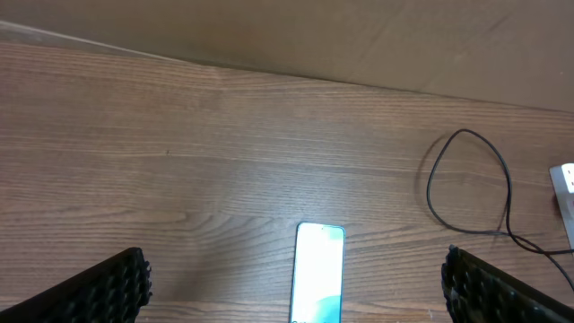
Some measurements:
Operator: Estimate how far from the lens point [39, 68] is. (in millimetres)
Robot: Maybe 457 mm.
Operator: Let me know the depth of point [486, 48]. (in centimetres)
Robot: Roughly 43.8 cm.
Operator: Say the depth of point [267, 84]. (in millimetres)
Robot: I'd estimate 517 mm.
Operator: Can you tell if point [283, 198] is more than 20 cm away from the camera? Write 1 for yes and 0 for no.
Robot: 1
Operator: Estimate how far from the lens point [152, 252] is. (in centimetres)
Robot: Somewhere near 41.6 cm.
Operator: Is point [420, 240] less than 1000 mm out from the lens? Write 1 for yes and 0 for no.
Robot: 1
